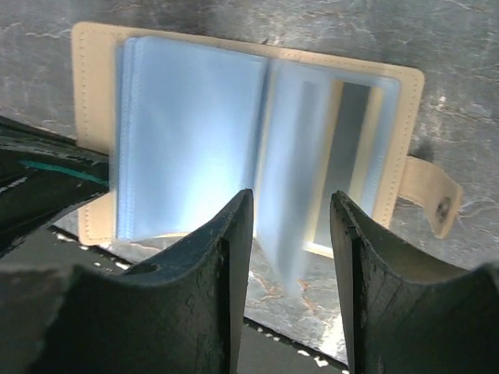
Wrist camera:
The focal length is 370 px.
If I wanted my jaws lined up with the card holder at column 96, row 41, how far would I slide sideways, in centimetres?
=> Just about 7.6 centimetres to the left.
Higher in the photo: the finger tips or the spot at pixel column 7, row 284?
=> In the photo, the finger tips appear higher than the spot at pixel column 7, row 284.
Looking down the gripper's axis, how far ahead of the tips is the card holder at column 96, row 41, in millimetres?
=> Close to 44 millimetres.
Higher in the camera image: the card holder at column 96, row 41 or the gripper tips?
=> In the camera image, the card holder at column 96, row 41 appears higher than the gripper tips.
